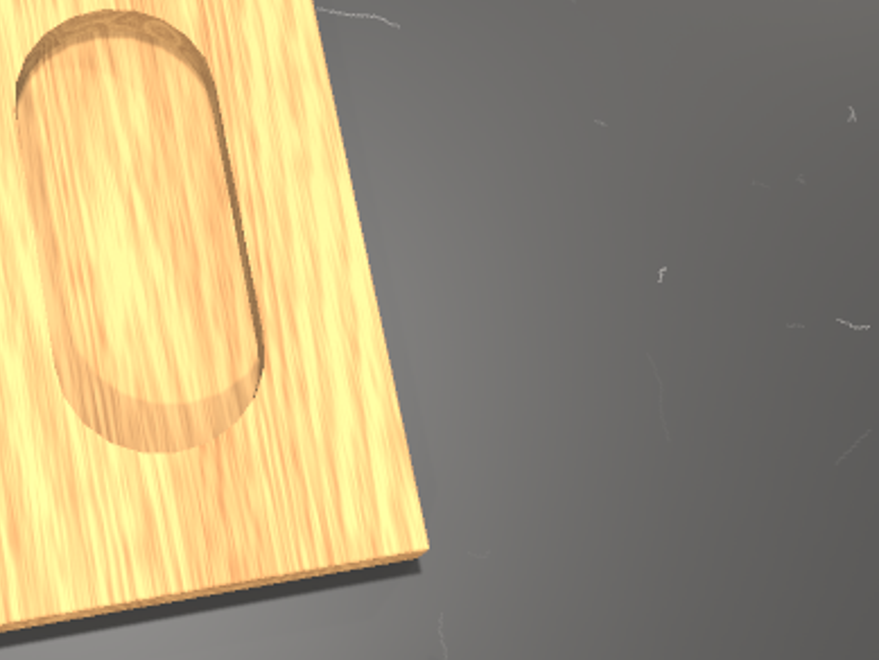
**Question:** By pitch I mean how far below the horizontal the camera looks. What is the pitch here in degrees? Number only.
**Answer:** 71

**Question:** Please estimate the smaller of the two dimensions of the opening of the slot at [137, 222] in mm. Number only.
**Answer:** 54

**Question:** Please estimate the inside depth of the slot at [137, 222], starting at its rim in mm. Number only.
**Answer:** 14

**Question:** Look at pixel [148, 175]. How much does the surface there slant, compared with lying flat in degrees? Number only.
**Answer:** 0

